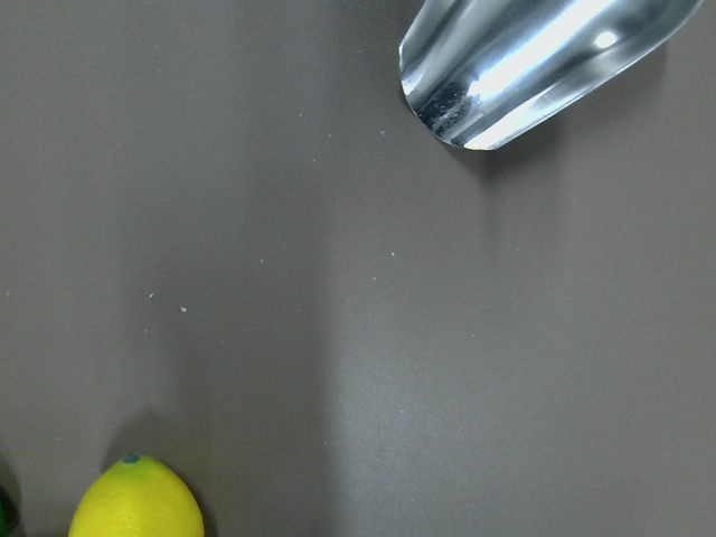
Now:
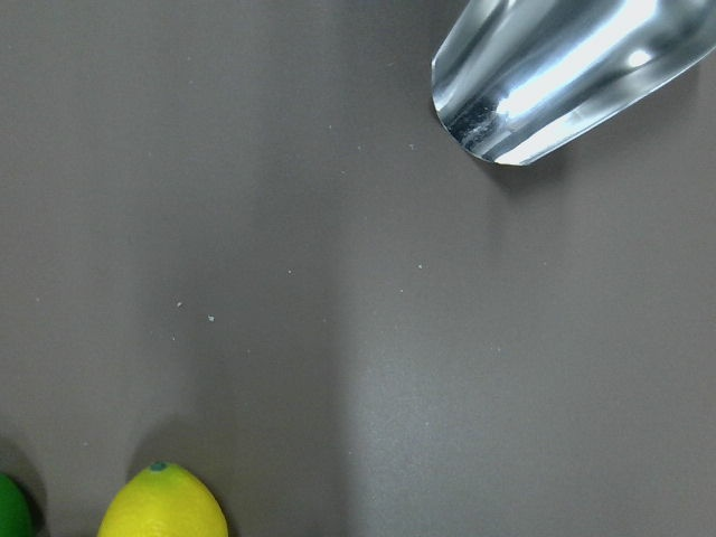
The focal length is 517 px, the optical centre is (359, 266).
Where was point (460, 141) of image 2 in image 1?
[430, 127]
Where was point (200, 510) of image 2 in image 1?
[174, 502]
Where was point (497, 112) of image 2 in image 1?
[467, 96]
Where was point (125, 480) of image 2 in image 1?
[99, 474]
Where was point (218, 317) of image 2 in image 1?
[191, 308]
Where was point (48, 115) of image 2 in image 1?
[16, 106]
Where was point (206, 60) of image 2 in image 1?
[174, 48]
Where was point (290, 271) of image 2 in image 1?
[262, 260]
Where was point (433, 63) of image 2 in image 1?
[400, 48]
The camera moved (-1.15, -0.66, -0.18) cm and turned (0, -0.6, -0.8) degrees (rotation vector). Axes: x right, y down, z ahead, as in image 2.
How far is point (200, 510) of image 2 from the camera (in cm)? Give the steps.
Match in image 1: (174, 502)
Lens distortion: small
Without the rotation = (174, 502) rotated by (0, 0.6, 0.8) degrees = (177, 499)
Disparity in x = 177 - 200 = -23 px
Pixels from centre = 177 - 359 = -182 px
Depth = (focal length · move right - pixels from centre · move ahead) / disparity = (517 · (-1.15) - (-182) · (-0.18)) / (-23) = (-594.55 - 32.76) / (-23) = -627.31 / (-23) = 27.3 cm
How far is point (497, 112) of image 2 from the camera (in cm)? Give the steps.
Match in image 1: (467, 96)
Lens distortion: small
Without the rotation = (467, 96) rotated by (0, 0.6, 0.8) degrees = (475, 97)
Disparity in x = 475 - 497 = -22 px
Pixels from centre = 475 - 359 = 116 px
Depth = (focal length · move right - pixels from centre · move ahead) / disparity = (517 · (-1.15) - 116 · (-0.18)) / (-22) = (-594.55 - (-20.88)) / (-22) = -573.67 / (-22) = 26.1 cm
